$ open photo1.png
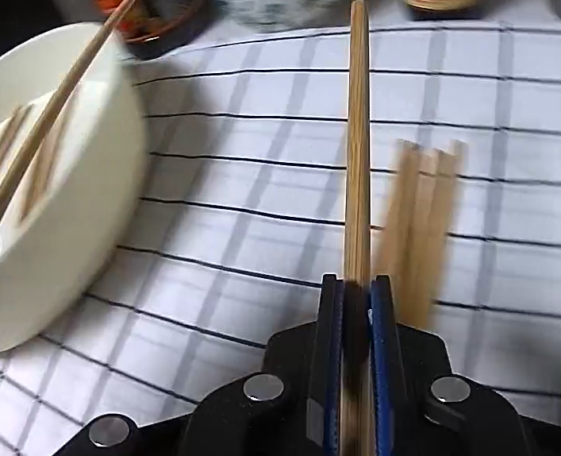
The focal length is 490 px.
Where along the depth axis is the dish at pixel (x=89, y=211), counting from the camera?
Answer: 274 millimetres.
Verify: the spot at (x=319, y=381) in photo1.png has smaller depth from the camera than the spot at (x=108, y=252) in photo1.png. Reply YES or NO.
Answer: YES.
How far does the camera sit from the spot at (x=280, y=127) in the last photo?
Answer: 331 millimetres.
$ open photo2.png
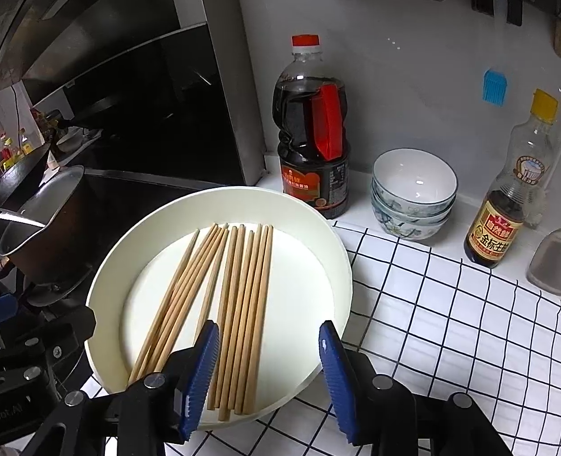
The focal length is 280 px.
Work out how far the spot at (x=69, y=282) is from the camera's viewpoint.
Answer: 315 millimetres.
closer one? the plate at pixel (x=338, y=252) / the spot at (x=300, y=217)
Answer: The plate at pixel (x=338, y=252).
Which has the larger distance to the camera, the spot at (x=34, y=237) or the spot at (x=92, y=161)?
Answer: The spot at (x=92, y=161).
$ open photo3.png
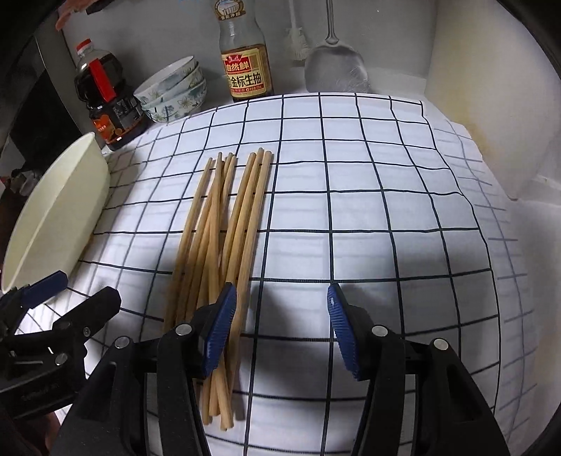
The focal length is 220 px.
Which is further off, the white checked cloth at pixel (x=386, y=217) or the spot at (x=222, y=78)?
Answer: The spot at (x=222, y=78).
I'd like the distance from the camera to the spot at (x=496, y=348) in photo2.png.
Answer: 236 millimetres.
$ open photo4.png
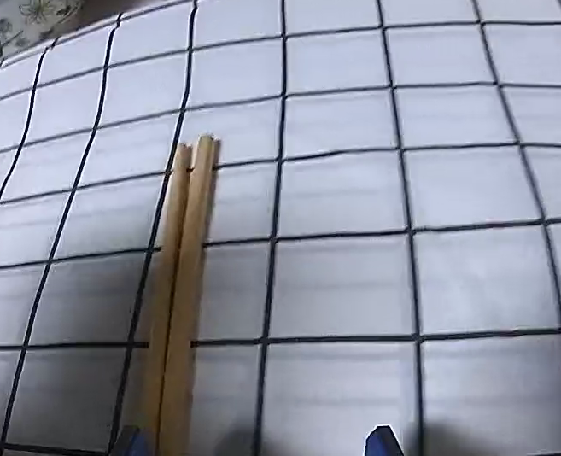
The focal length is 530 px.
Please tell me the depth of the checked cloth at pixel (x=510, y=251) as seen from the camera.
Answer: 163 millimetres.
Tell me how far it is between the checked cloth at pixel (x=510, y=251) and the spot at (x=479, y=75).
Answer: 94 millimetres.
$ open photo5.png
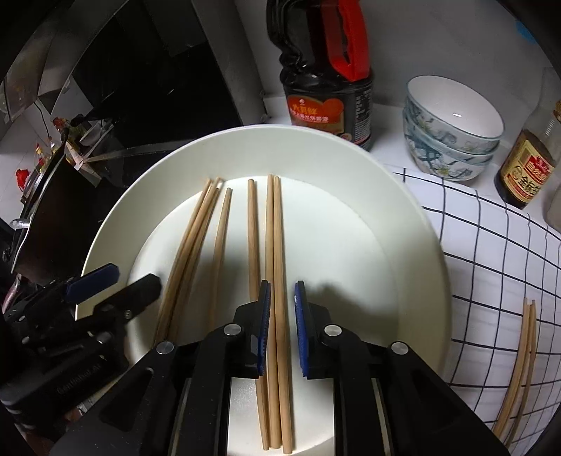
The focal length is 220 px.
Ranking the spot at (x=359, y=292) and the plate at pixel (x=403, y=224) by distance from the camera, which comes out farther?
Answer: The spot at (x=359, y=292).
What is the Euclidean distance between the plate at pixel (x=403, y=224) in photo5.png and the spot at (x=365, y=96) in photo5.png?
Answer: 138 millimetres.
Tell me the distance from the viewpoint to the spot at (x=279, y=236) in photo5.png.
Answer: 178 millimetres.
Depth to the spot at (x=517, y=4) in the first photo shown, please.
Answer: 329 millimetres.
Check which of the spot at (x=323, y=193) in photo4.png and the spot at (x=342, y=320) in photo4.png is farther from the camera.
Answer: The spot at (x=323, y=193) in photo4.png.
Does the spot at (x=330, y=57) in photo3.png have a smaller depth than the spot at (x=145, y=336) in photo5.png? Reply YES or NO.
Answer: NO.
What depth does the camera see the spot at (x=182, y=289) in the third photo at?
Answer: 145 millimetres.
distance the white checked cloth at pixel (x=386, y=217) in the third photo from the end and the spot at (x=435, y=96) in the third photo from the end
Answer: 324 millimetres.
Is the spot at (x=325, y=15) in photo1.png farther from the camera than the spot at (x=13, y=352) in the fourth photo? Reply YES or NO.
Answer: YES.
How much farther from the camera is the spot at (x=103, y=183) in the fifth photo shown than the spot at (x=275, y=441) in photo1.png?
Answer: 193 millimetres.
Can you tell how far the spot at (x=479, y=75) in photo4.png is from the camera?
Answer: 217 millimetres.
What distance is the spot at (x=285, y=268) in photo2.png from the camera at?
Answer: 327 millimetres.
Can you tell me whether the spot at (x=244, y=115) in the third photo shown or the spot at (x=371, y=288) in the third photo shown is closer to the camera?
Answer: The spot at (x=371, y=288) in the third photo shown.
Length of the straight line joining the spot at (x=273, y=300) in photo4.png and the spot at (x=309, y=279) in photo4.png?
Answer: 14 millimetres.
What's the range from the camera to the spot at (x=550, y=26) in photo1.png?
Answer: 269 millimetres.
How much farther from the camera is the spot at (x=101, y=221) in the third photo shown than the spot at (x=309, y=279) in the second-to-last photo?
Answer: 33 millimetres.
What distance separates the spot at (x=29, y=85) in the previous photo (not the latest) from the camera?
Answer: 273 millimetres.
